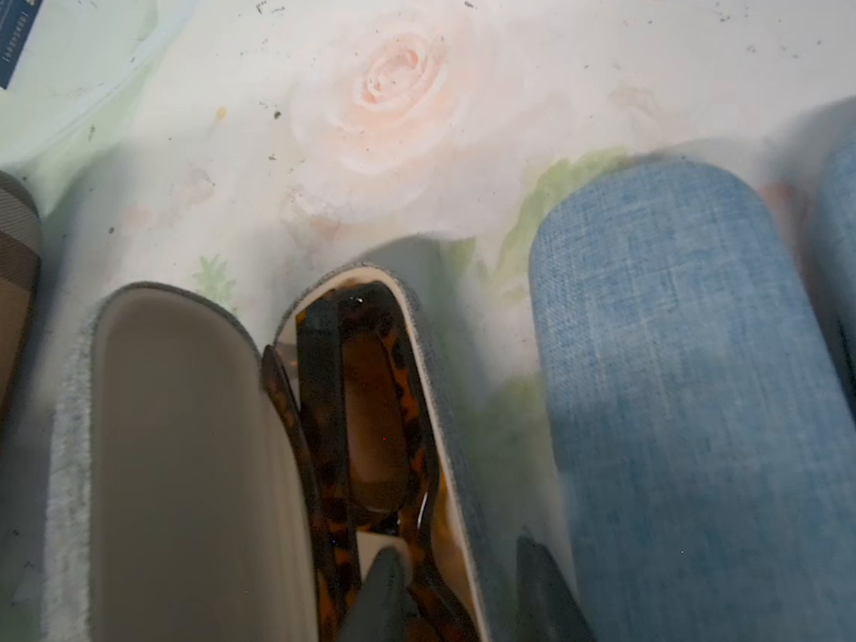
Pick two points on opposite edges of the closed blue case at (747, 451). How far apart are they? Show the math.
Physical size ≈ 6.1 cm
Opposite edges: (567, 513), (853, 415)
Size in pixels = sqrt((853 - 567)^2 + (513 - 415)^2) = 302 px
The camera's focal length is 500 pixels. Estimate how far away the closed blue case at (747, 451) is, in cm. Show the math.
Depth = focal length * physical size / size in pixels = 500 * 6.1 / 302 = 10.1 cm
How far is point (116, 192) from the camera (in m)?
0.241
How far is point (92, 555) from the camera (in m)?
0.083
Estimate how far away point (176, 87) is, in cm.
24.9
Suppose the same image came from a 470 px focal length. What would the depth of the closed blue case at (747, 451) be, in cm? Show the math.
Depth = focal length * physical size / size in pixels = 470 * 6.1 / 302 = 9.5 cm
